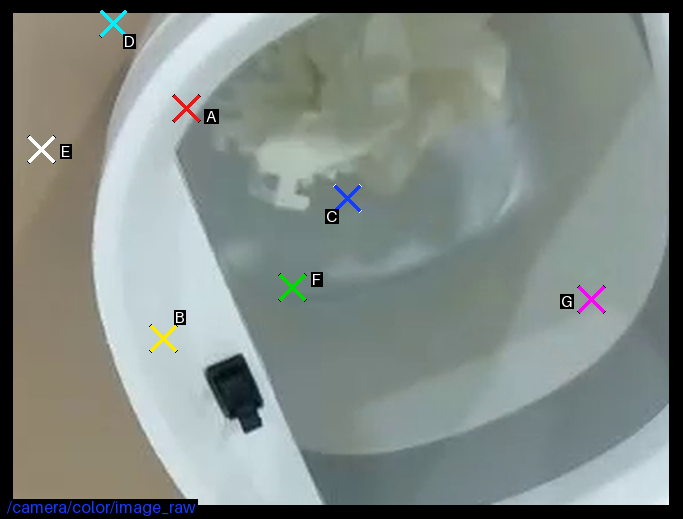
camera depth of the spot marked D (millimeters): 240
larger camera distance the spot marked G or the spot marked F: spot marked F
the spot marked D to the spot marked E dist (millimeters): 45
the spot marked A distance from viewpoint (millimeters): 123
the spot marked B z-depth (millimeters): 138
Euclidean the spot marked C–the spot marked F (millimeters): 35
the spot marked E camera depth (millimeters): 250
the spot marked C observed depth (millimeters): 267
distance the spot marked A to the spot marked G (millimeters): 131
